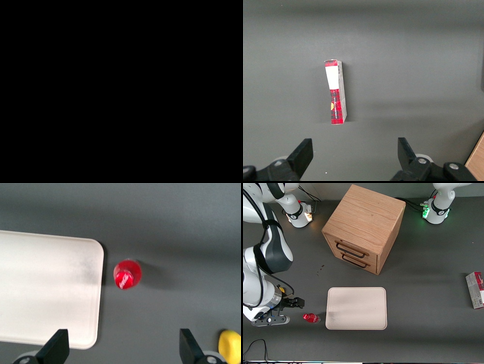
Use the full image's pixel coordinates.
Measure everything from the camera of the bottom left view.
**Which one is more in the foreground, the coke bottle at 128,275 or the point at 156,219?
(A) the coke bottle at 128,275 (B) the point at 156,219**
A

**Distance from camera to the cream tray at 24,283: does it exceed 37 inches?
(A) Yes (B) No**
B

**what is distance of the point at 85,188 to the camera
(A) 8.0 inches (B) 17.4 inches (C) 38.0 inches**
B

**Please tell me the depth of the point at 91,332 as seen from the camera.
(A) 18.7 inches (B) 11.6 inches (C) 49.0 inches (D) 30.3 inches**
A

